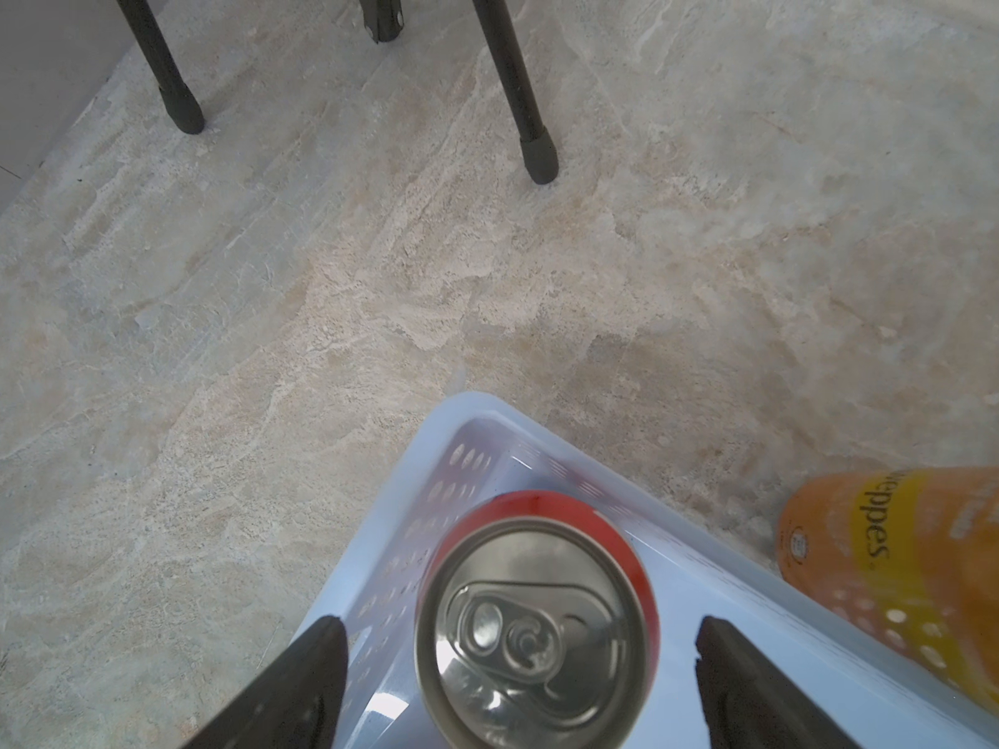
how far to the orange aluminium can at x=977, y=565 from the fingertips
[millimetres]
Close to 111 mm.

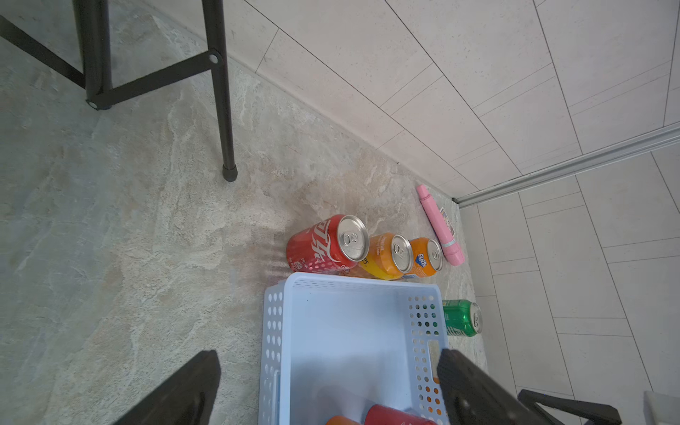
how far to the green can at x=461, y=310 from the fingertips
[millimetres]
Close to 436 mm.

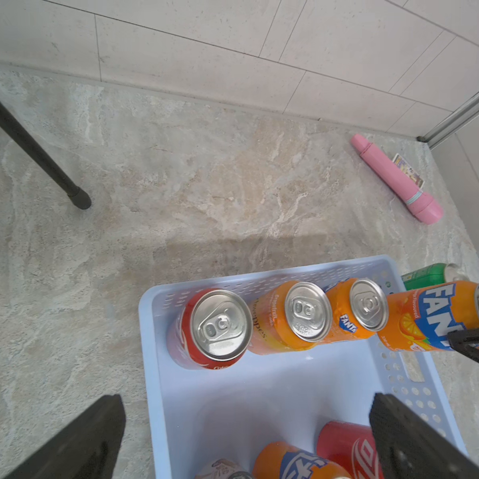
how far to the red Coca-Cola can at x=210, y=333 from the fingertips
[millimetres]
Close to 120 mm.

